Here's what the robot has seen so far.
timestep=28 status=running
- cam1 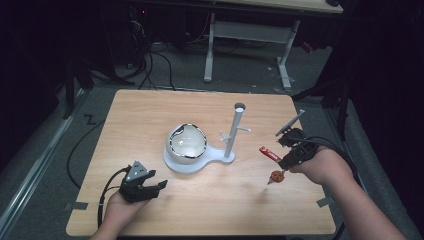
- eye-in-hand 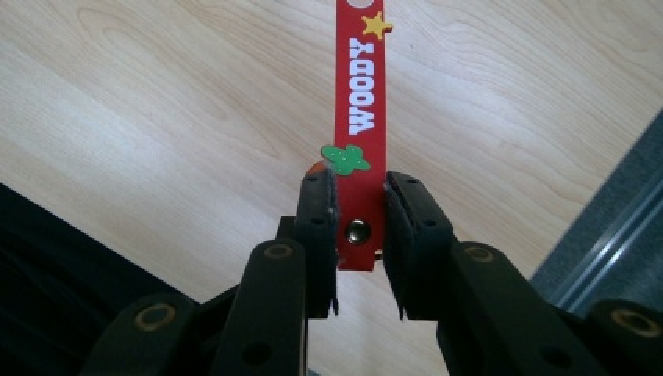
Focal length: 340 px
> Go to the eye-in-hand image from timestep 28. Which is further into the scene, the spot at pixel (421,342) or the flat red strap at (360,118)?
the spot at pixel (421,342)
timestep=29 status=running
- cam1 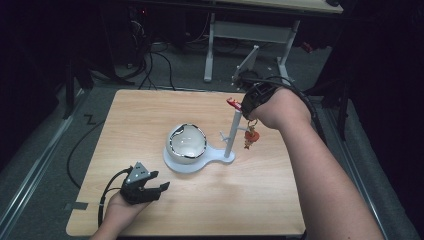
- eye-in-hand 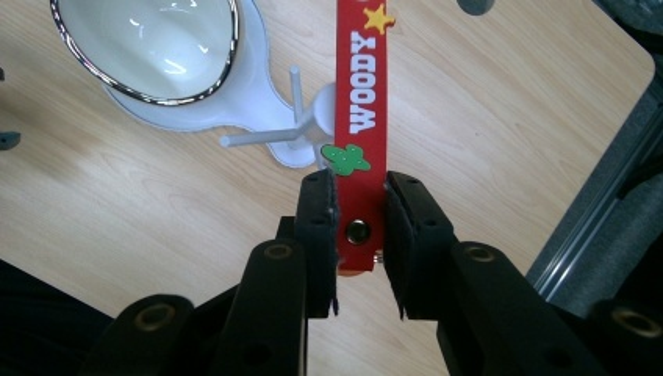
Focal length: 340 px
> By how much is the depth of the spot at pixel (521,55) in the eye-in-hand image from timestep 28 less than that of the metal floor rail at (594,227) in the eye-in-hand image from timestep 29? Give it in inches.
36.8 in
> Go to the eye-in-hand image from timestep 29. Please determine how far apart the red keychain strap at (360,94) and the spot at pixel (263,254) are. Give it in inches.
approx. 2.1 in
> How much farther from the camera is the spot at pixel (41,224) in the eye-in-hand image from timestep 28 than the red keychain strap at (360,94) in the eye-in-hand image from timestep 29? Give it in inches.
6.8 in
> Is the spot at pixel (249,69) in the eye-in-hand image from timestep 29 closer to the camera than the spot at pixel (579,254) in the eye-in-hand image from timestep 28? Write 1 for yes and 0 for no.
1
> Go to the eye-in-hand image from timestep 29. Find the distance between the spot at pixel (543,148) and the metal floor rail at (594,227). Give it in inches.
approx. 41.4 in
